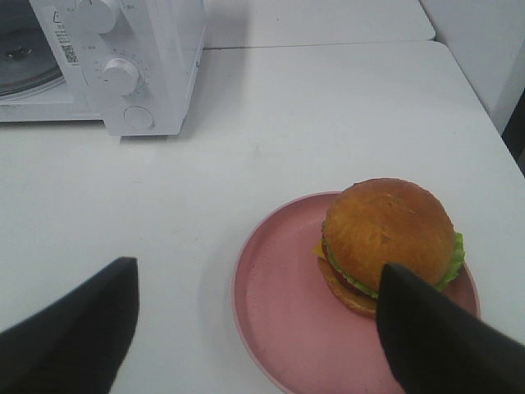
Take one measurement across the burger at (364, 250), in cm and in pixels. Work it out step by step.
Physical span ≈ 11.3 cm
Opposite edges: (319, 269), (448, 216)
Span in the image = sqrt((448 - 319)^2 + (269 - 216)^2) = 139 px
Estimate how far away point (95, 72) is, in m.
0.458
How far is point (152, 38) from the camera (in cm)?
43.1
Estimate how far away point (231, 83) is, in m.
0.609
